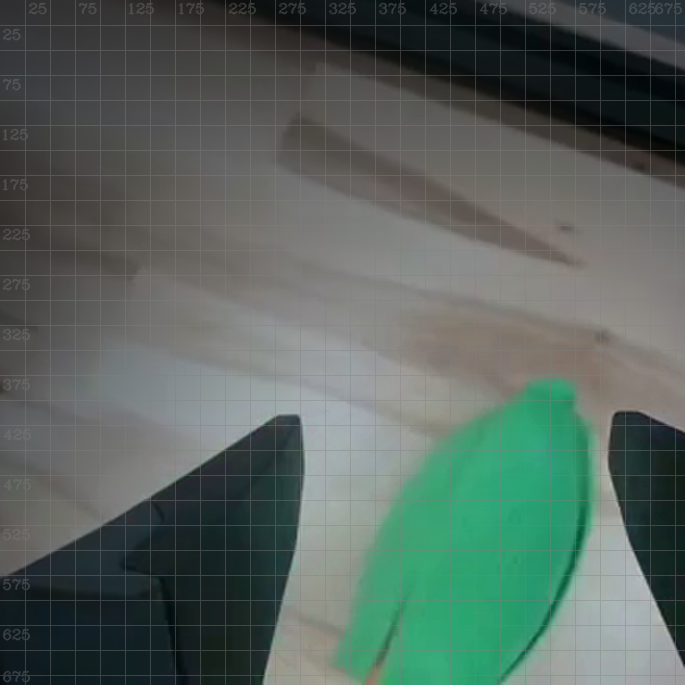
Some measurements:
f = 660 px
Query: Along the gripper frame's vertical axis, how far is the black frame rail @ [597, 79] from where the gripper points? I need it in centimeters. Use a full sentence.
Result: In the gripper frame, the vertical correction needed to align with the black frame rail @ [597, 79] is 5.6 cm up.
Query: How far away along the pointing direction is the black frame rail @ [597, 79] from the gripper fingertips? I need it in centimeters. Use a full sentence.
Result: The along-axis distance from the fingertips to the black frame rail @ [597, 79] works out to 12.6 cm.
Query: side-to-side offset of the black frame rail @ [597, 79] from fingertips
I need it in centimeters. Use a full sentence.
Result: Laterally, the black frame rail @ [597, 79] lies away from the gripper tips by 5.3 cm to the right.
